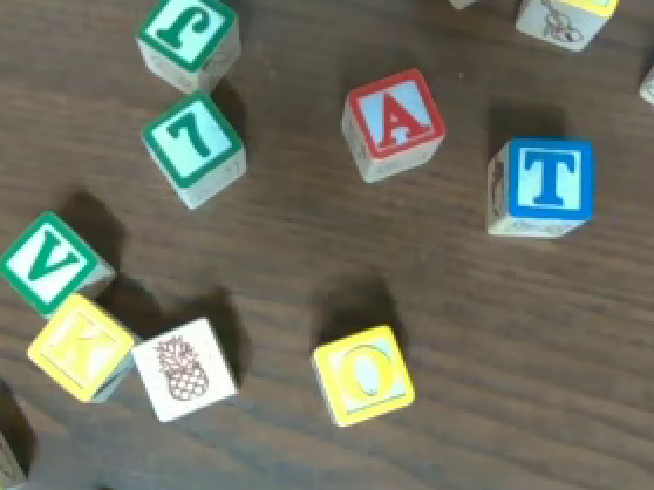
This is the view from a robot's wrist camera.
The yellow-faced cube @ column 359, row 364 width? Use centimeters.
3.1 cm

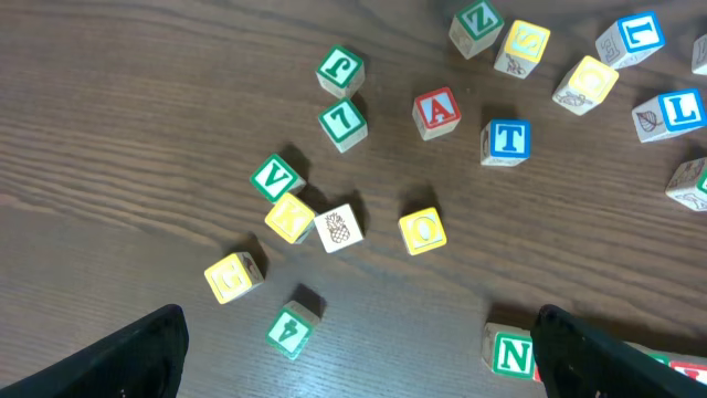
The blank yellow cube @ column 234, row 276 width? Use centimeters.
3.9 cm

